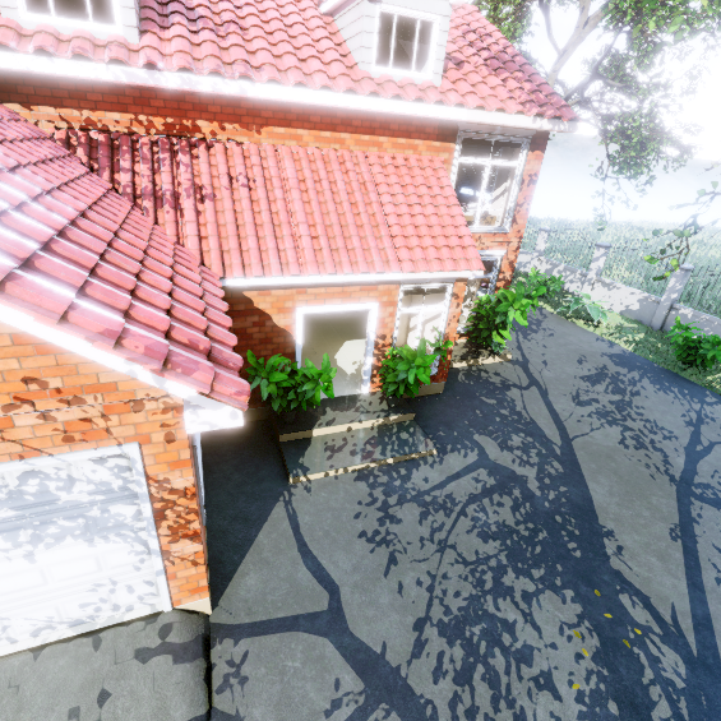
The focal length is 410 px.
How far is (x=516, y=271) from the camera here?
21.5m

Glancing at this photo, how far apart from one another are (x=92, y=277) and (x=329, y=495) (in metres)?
5.07

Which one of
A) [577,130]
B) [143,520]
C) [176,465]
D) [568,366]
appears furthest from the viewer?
[568,366]

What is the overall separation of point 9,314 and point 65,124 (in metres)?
6.44

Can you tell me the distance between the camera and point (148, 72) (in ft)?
21.6

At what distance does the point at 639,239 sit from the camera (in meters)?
30.7

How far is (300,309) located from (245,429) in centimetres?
282

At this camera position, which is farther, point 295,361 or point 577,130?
point 577,130

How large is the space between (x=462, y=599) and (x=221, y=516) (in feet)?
12.6

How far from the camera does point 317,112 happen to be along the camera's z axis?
832cm

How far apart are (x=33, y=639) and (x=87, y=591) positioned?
0.81m

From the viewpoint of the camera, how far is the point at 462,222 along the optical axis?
9.05 metres

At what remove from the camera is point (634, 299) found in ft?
53.4

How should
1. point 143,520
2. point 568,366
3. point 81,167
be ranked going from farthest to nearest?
point 568,366, point 81,167, point 143,520

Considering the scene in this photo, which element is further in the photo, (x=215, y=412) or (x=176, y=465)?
(x=176, y=465)

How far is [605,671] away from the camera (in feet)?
16.9

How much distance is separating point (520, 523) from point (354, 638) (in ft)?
11.2

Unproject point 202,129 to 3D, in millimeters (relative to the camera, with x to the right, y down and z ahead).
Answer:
(-3074, -4485, 7722)

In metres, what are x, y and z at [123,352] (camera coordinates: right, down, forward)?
(-1.81, -0.06, 3.05)

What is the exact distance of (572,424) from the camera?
32.2ft

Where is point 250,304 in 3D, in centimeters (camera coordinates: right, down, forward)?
(-206, -106, 756)

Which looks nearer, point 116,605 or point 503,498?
point 116,605

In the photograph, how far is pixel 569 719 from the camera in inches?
185
